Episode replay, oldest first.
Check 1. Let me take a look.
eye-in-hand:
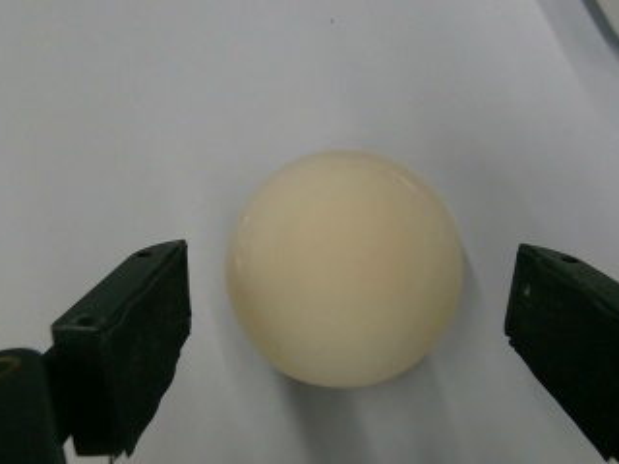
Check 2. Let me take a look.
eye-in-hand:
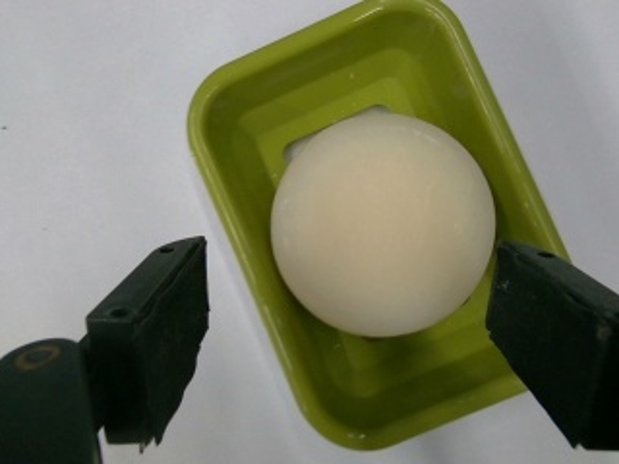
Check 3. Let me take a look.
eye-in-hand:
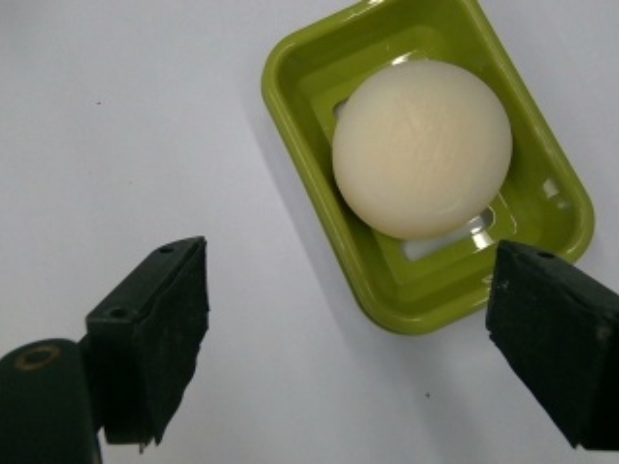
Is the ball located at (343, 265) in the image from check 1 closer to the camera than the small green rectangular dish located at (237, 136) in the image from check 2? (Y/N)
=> Y
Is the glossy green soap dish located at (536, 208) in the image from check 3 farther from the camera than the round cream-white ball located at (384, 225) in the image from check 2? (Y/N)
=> Y
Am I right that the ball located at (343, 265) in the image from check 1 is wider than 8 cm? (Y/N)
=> N
